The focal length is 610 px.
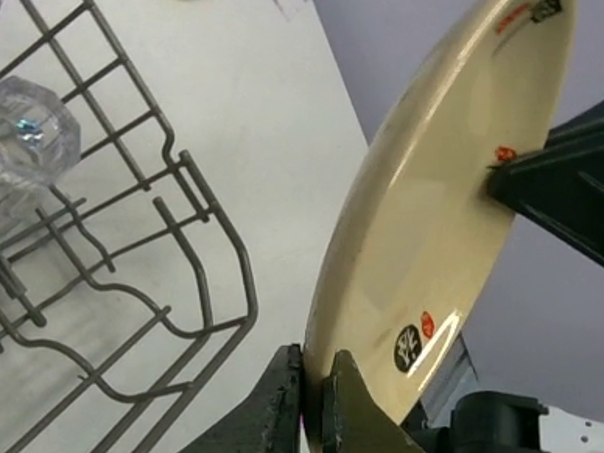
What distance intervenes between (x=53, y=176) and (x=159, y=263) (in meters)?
0.15

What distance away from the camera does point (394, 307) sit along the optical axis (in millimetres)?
184

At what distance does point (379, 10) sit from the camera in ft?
2.59

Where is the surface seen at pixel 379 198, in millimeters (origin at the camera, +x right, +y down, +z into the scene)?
(15, -5, 118)

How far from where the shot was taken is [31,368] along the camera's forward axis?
0.32 metres

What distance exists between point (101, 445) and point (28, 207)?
132 mm

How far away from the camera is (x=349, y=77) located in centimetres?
82.3

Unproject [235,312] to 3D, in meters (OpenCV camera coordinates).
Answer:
(-0.050, 0.067, 0.470)

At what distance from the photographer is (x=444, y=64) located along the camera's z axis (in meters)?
0.12

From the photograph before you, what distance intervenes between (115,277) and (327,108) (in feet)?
1.27

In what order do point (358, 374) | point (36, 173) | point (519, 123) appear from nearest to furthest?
point (358, 374)
point (519, 123)
point (36, 173)

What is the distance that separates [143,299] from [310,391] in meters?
0.25

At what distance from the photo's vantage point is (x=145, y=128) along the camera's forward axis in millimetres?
458

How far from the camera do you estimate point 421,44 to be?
77.2 centimetres

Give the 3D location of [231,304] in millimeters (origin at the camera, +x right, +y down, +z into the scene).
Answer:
(-54, 60, 467)

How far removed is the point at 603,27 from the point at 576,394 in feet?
1.49

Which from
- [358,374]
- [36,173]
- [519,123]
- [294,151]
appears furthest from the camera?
[294,151]

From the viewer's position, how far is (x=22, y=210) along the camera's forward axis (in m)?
0.30

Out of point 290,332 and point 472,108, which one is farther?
point 290,332

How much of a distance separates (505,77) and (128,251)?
0.28 m

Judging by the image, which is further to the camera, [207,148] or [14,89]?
[207,148]

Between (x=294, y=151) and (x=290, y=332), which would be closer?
(x=290, y=332)

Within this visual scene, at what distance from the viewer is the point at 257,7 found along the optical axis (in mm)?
652
